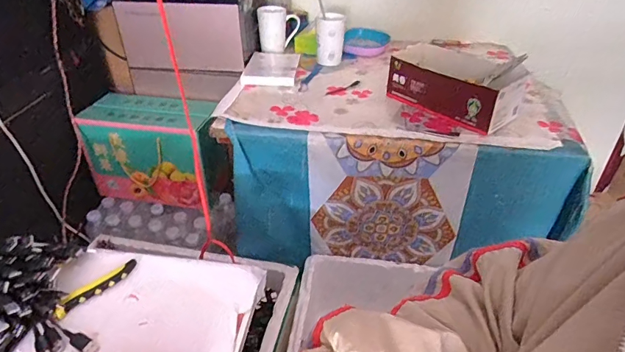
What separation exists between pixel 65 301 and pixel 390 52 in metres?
0.998

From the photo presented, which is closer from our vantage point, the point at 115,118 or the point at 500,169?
the point at 500,169

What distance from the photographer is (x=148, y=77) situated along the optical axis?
109.1cm

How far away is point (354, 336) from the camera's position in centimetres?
29.3

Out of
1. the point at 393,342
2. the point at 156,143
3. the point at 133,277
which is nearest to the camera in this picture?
the point at 393,342

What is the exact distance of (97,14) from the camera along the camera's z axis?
1.041m

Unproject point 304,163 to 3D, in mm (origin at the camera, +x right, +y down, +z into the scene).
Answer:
(-16, -25, 847)

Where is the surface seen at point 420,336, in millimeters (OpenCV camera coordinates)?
(77, 115, 299)

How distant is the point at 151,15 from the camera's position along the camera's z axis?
95.6 cm

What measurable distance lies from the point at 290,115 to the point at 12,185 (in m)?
0.587

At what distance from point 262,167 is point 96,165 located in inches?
18.99

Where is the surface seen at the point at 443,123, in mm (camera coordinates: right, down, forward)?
(260, -105, 832)

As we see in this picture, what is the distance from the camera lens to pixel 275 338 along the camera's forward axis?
2.690 feet

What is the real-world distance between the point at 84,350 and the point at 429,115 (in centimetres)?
69.9

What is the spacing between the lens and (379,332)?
301 mm

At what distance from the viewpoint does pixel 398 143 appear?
2.585 ft

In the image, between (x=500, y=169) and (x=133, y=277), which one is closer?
(x=133, y=277)

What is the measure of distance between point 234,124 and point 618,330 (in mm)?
714

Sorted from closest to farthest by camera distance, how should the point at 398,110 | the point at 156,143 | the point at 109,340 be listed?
the point at 109,340, the point at 398,110, the point at 156,143

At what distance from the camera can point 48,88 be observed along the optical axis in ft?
2.990

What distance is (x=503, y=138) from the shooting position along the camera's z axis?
0.791 metres

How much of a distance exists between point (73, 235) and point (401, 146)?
79.4 centimetres

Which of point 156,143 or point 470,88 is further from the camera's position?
point 156,143
